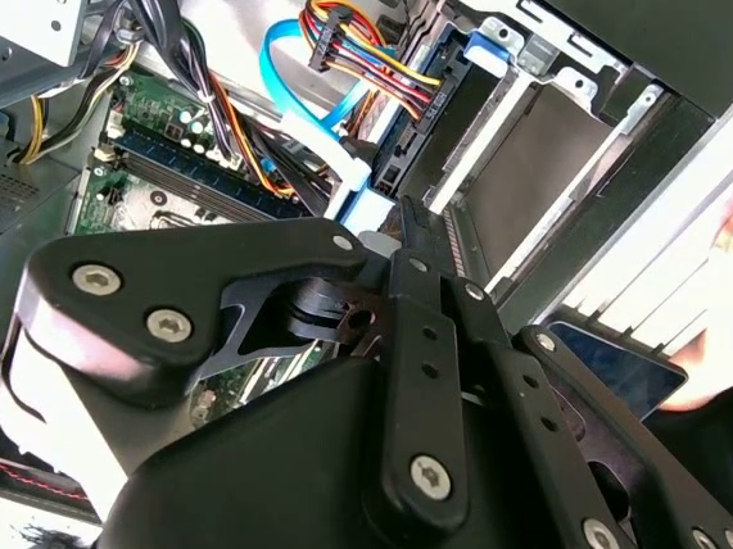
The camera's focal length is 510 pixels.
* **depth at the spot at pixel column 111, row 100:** 334 mm
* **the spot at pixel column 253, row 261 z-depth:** 95 mm
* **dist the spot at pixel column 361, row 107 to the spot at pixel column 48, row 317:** 242 mm
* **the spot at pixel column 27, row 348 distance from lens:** 73 mm
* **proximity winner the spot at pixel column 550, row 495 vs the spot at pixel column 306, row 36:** the spot at pixel column 550, row 495
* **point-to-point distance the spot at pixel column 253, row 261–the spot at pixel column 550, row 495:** 62 mm
